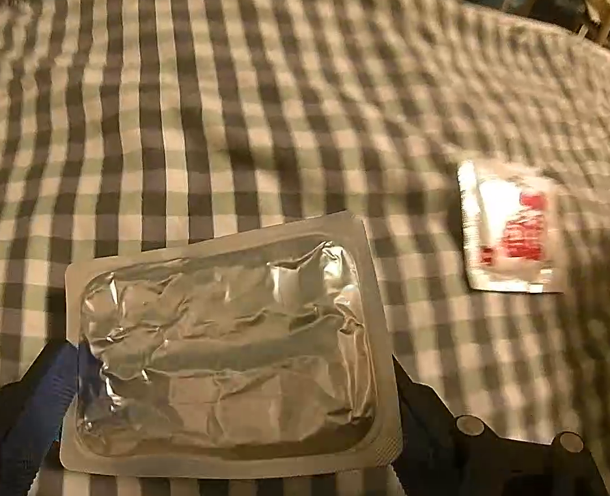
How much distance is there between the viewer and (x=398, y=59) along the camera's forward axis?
19.8cm

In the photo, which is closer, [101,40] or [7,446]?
[7,446]

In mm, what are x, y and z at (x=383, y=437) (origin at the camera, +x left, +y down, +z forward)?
(-21, 46, 91)

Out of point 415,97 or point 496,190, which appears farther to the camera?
point 415,97

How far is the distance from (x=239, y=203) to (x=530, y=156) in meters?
0.161

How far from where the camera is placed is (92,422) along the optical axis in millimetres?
95

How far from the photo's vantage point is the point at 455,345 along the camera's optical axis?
0.138 metres

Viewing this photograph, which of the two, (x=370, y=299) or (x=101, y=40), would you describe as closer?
(x=370, y=299)

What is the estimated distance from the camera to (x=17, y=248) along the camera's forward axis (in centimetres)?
12.2

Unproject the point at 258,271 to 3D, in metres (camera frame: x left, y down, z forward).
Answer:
(0.012, 0.006, 0.106)

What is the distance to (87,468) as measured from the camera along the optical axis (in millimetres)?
89

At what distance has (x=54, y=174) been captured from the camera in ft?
0.451

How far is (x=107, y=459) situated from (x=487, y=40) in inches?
12.11

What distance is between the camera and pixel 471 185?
165mm

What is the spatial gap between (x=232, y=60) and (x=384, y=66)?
79mm

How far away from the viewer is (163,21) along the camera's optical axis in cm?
17.5

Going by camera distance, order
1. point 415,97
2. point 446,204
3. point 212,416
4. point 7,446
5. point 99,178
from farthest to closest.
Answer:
1. point 415,97
2. point 446,204
3. point 99,178
4. point 212,416
5. point 7,446

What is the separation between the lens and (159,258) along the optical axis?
111 mm

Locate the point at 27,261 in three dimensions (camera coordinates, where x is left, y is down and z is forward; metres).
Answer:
(0.099, 0.006, 0.120)

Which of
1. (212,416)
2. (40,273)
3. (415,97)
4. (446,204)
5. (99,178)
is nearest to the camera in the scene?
(212,416)

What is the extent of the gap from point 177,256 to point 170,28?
133mm

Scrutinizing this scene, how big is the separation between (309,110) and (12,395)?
0.501 ft

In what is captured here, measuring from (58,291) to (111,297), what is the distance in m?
0.030
